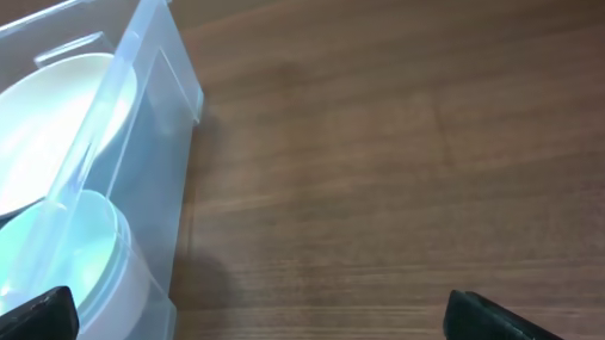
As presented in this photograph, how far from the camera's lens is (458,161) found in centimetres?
28.4

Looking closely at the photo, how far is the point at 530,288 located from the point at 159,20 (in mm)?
326

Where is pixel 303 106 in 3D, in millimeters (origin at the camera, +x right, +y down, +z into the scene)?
(0, -61, 374)

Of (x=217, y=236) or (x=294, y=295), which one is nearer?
(x=294, y=295)

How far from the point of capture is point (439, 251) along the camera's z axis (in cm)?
24.2

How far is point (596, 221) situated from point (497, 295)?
7.4 centimetres

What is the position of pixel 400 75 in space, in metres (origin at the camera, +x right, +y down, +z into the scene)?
(0.090, -0.088, 0.368)

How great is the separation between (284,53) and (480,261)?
31.8cm

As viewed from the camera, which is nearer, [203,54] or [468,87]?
[468,87]

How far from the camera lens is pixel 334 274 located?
0.248 m

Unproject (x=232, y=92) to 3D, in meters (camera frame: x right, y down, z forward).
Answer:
(-0.079, -0.086, 0.425)

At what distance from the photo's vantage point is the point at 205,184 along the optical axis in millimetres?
335

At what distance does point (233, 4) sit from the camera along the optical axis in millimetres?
592

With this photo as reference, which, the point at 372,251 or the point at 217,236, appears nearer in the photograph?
the point at 372,251

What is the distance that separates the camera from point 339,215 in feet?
0.915

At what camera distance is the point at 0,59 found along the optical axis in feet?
1.261

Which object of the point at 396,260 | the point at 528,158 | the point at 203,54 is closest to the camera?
the point at 396,260

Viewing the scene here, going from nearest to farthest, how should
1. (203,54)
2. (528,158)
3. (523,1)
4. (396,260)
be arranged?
(396,260), (528,158), (523,1), (203,54)

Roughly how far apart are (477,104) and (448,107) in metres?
0.022

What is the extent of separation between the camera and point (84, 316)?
6.82 inches

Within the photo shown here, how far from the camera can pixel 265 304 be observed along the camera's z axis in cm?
24.6

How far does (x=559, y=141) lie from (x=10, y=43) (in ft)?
1.645

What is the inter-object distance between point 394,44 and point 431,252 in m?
0.242
